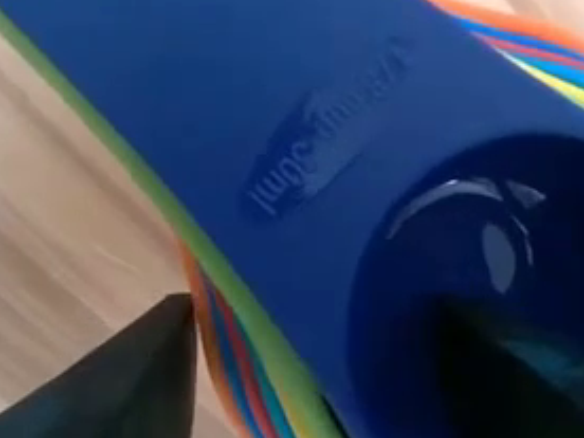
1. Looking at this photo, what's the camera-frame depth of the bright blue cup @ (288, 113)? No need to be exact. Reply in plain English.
The bright blue cup @ (288, 113) sits 7cm from the camera.
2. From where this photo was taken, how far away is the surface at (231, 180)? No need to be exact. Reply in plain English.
Along the camera's viewing axis, the surface at (231, 180) is 7cm out.
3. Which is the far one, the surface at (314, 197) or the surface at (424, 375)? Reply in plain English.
Measured from the camera, the farther of the surface at (314, 197) and the surface at (424, 375) is the surface at (424, 375).
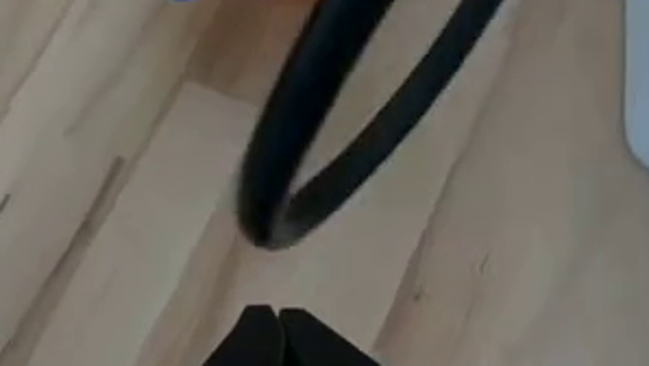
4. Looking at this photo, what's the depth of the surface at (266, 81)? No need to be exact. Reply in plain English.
The surface at (266, 81) sits 35cm from the camera.
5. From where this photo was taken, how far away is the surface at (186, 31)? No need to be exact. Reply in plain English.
Along the camera's viewing axis, the surface at (186, 31) is 35cm out.
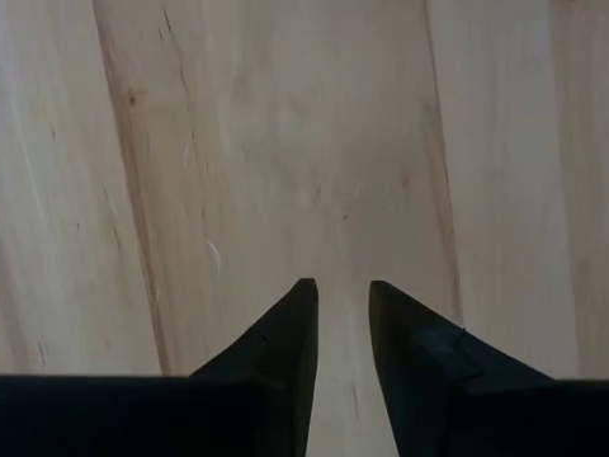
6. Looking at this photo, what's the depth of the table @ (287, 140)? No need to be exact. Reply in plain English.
The table @ (287, 140) sits 17cm from the camera.
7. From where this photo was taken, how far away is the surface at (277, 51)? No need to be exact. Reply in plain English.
Along the camera's viewing axis, the surface at (277, 51) is 17cm out.
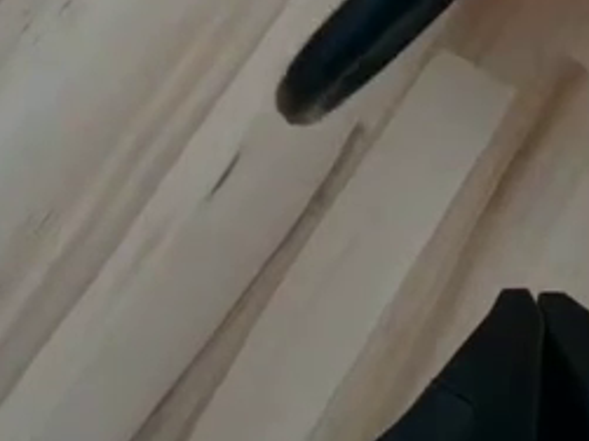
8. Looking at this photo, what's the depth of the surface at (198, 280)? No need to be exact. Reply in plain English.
The surface at (198, 280) sits 34cm from the camera.
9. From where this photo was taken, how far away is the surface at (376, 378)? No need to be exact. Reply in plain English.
Along the camera's viewing axis, the surface at (376, 378) is 31cm out.
